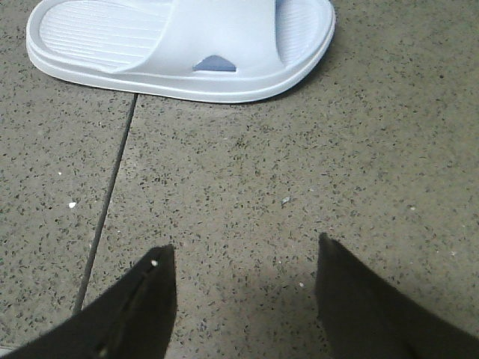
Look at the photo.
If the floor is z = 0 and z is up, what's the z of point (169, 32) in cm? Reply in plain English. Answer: Point (169, 32) is 5.0cm above the floor.
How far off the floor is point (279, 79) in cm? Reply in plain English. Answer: Measured up from the floor, point (279, 79) is at 1.9cm.
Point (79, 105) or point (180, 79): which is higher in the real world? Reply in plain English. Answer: Of point (79, 105) and point (180, 79), point (180, 79) is higher.
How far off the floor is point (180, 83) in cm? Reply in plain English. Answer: Relative to the floor, the height of point (180, 83) is 1.7cm.
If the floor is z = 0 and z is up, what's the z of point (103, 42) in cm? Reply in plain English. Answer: Point (103, 42) is 2.4cm above the floor.
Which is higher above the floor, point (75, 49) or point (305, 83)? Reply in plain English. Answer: Of point (75, 49) and point (305, 83), point (75, 49) is higher.
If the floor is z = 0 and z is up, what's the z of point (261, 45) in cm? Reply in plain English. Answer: Measured up from the floor, point (261, 45) is at 3.6cm.
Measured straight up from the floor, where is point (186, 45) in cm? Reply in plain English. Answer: Relative to the floor, the height of point (186, 45) is 4.3cm.
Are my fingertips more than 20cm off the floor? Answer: no
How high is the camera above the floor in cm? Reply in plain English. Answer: The camera is 22.5cm above the floor.
